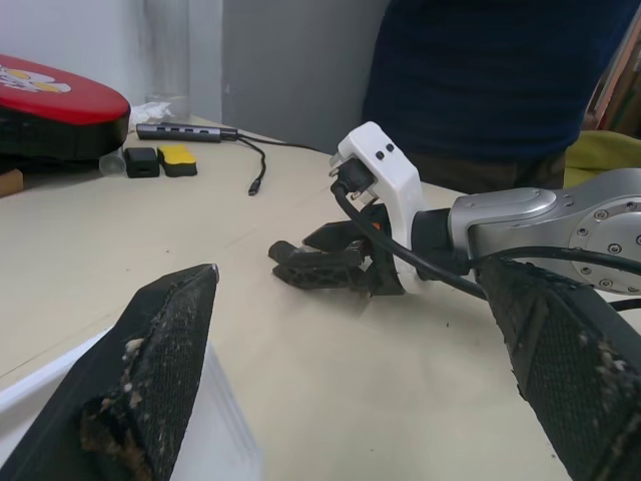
- What's the camera-distance offset of pixel (x=241, y=92) beyond pixel (x=390, y=212)? In centimeters, please.
- About 60.2 centimeters further away.
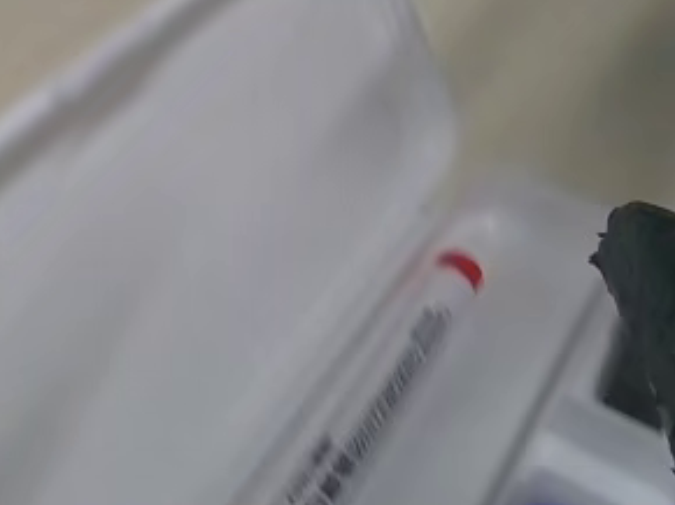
- What's the camera-distance offset of pixel (x=564, y=108) beyond pixel (x=306, y=473)? In centimeters, please.
- About 9.3 centimeters further away.
